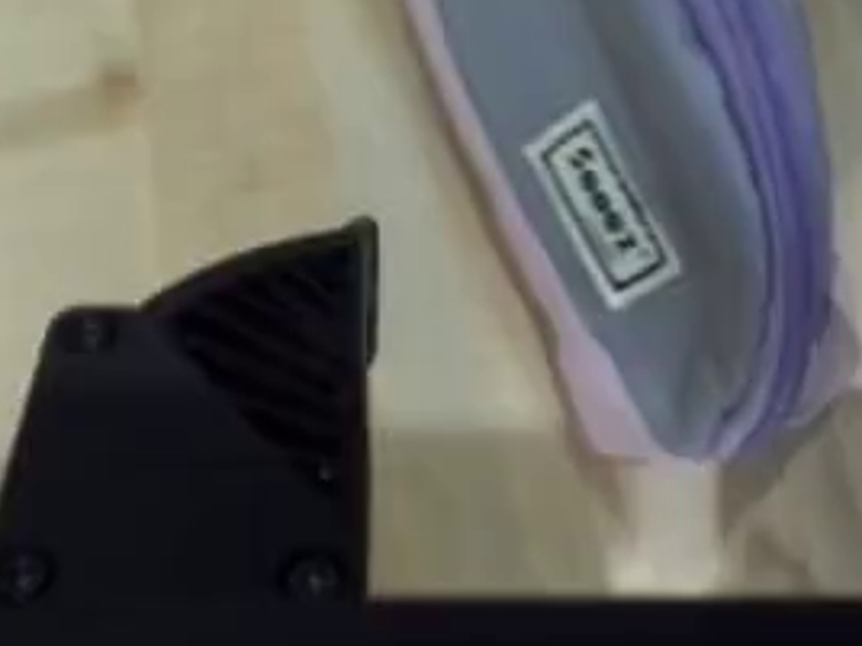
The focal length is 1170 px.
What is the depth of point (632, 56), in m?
0.231
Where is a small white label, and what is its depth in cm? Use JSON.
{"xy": [619, 236], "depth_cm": 24.7}
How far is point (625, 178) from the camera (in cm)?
24.2
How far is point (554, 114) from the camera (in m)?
0.256
